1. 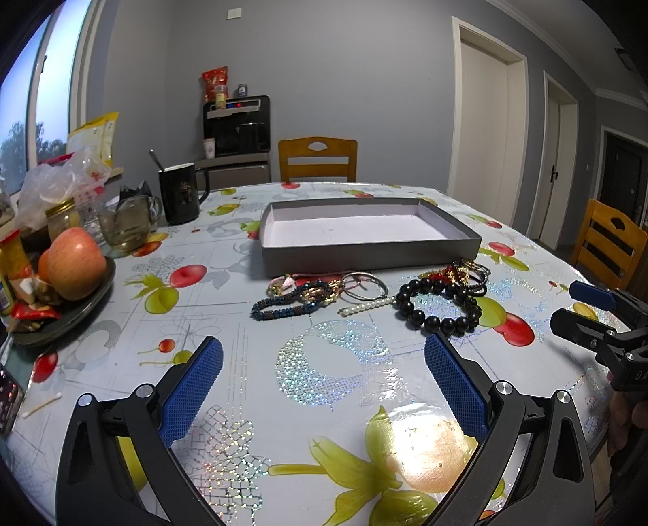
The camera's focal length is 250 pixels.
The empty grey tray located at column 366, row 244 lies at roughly 26.9 cm from the camera.
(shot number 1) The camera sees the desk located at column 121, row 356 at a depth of 15.6 cm.
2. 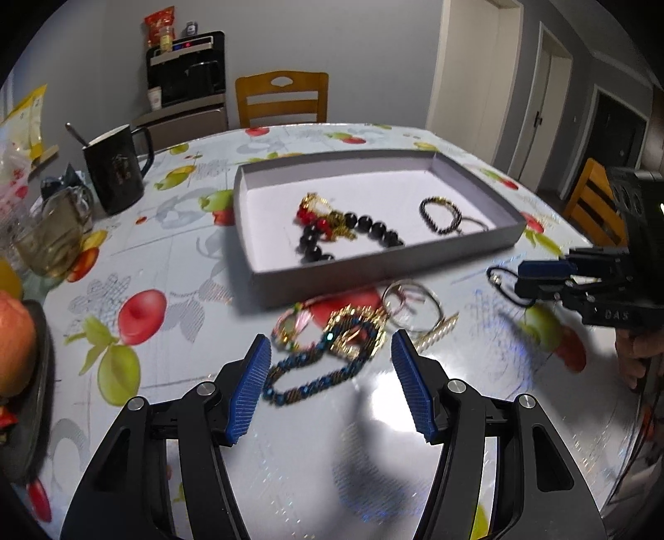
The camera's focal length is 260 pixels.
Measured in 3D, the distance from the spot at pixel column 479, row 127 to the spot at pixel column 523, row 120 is 60.3 cm.
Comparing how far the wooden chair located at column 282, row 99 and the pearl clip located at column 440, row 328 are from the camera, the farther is the wooden chair.
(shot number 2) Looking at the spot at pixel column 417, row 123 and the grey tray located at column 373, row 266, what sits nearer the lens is the grey tray located at column 373, row 266.
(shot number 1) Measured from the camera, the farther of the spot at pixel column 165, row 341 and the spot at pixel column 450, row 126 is the spot at pixel column 450, row 126.
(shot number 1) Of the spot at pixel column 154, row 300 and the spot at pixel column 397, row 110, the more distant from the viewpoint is the spot at pixel column 397, row 110.
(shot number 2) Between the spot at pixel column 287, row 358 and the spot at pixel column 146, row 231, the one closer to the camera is the spot at pixel column 287, row 358.
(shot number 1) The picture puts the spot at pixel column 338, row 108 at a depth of 129.3 cm.
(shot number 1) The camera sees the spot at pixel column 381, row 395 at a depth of 15.0 cm.
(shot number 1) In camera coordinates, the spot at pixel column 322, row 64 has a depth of 112.7 cm.
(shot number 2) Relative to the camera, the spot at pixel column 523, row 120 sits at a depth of 160.9 cm.
